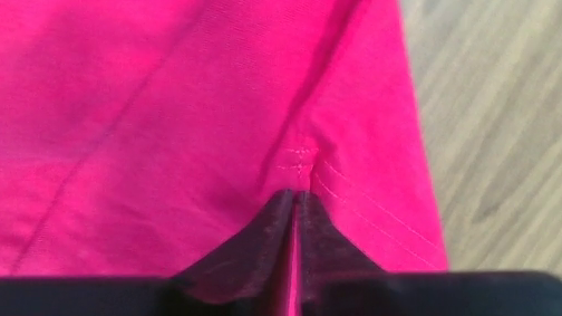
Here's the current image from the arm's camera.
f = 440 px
Operator: With a tolerance of 0.025 meters, is the gripper pointed at the cloth at 180,47?
Robot: No.
Operator: What distance along the pointing axis separates the jaws from the cloth at 180,47?
Robot: 0.026 meters forward.
